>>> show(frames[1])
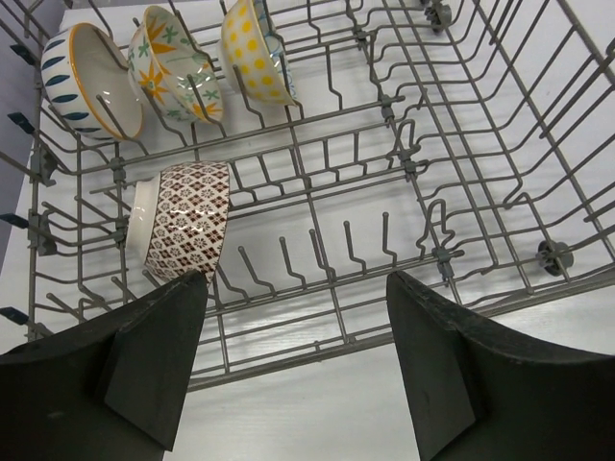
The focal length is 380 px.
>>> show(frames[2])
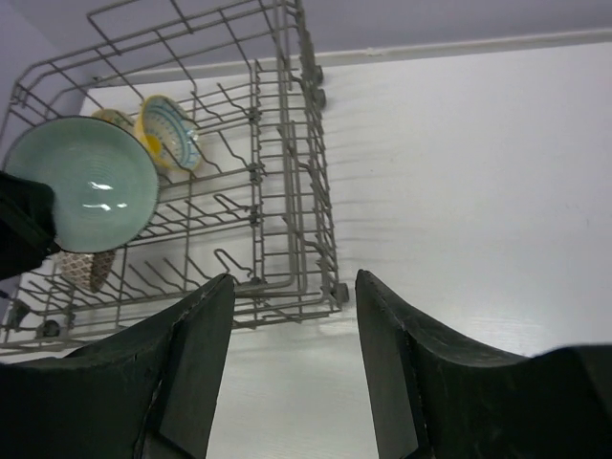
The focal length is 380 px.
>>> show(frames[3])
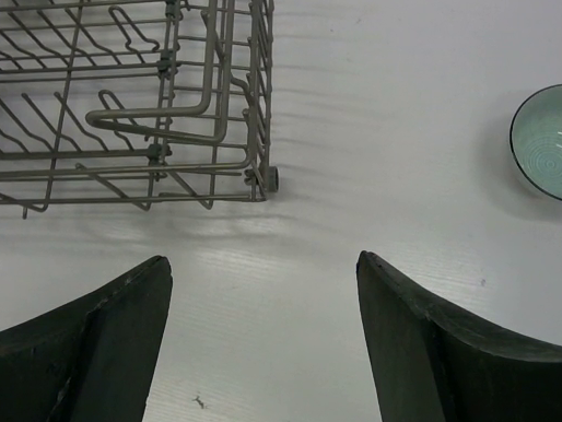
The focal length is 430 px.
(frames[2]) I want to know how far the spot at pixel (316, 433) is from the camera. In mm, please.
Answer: 464mm
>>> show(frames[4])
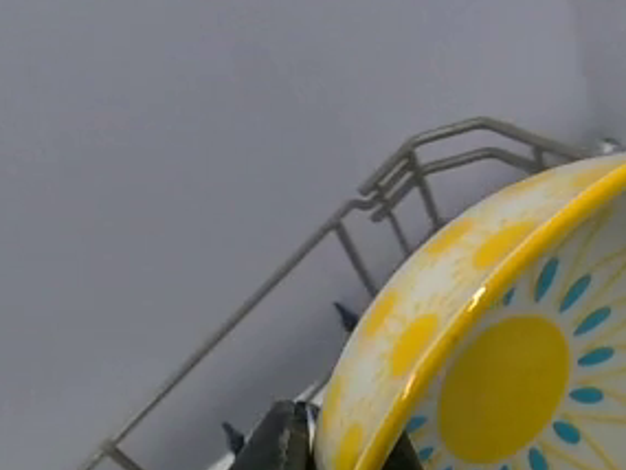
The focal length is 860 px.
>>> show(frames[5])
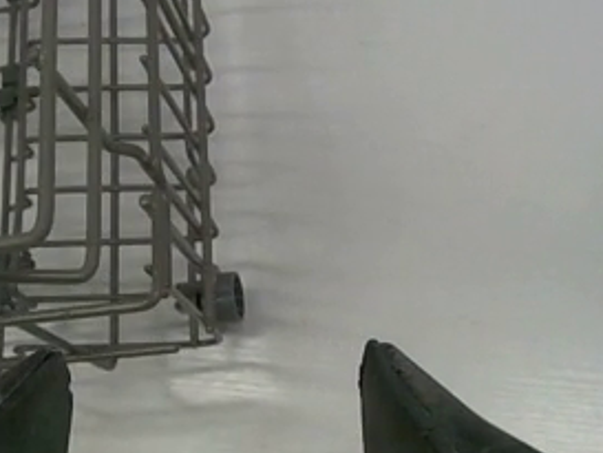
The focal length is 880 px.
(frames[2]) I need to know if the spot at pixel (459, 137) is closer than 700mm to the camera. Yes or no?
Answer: Yes
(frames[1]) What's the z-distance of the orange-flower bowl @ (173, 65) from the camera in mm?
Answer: 416mm
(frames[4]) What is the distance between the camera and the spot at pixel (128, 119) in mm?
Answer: 434mm
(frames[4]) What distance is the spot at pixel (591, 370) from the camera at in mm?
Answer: 163mm
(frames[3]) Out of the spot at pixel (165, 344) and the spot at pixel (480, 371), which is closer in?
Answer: The spot at pixel (480, 371)
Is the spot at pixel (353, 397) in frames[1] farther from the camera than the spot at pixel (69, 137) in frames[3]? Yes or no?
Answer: No
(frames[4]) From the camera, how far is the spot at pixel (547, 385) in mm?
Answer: 161mm
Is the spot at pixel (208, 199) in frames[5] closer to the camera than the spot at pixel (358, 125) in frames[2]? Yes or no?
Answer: Yes
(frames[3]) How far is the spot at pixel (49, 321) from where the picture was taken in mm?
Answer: 89mm
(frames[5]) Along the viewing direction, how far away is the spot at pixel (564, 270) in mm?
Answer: 448mm
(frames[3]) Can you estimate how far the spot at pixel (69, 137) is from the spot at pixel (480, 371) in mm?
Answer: 472mm
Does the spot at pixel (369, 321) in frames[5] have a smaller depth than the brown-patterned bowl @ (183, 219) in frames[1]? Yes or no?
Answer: No
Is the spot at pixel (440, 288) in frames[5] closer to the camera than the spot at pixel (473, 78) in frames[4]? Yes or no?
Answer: Yes
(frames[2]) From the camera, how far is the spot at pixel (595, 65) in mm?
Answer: 533mm
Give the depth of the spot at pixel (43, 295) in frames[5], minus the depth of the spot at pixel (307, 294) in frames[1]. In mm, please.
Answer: 91mm
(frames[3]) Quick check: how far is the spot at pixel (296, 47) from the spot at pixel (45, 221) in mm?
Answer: 339mm
